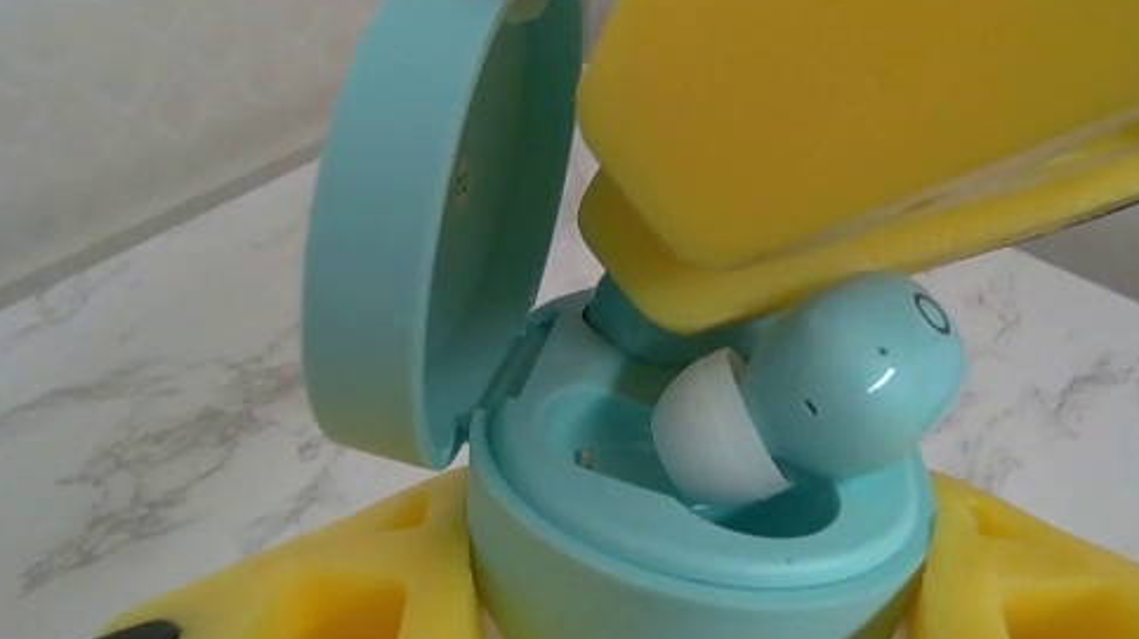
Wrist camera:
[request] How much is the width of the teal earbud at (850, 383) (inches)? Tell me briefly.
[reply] Probably around 0.5 inches.
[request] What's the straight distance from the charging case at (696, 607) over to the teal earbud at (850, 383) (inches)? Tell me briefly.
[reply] Estimated: 0.8 inches.
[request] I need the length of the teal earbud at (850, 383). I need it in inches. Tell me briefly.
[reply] 1.0 inches end to end.
